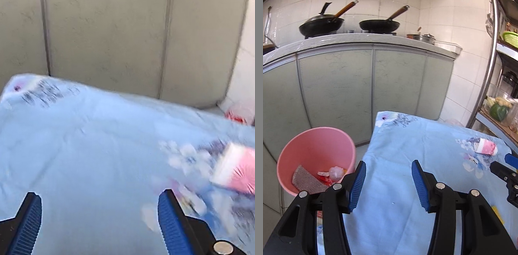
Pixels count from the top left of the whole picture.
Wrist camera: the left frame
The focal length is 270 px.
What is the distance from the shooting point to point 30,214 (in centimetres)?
9.9

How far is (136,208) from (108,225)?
34mm

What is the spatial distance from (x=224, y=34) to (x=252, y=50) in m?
0.138

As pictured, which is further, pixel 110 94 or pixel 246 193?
pixel 110 94

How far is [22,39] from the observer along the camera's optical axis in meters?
0.673

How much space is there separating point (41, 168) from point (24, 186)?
3.2 centimetres

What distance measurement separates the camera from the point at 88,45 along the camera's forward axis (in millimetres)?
772

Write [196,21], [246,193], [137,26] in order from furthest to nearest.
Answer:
[196,21], [137,26], [246,193]

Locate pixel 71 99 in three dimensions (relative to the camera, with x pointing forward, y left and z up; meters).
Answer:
(0.379, 0.080, 0.041)

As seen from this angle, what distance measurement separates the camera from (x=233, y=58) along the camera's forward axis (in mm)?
1069

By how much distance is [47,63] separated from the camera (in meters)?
0.752

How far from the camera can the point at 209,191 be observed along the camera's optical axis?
0.281m

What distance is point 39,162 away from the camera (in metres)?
0.295

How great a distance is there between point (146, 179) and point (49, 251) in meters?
0.130

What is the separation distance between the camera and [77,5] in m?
0.681

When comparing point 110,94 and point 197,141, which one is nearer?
point 197,141

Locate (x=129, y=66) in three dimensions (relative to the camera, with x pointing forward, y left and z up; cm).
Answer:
(88.3, -0.9, 20.4)

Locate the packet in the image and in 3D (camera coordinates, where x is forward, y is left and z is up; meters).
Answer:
[252,174], at (0.265, -0.137, -0.050)
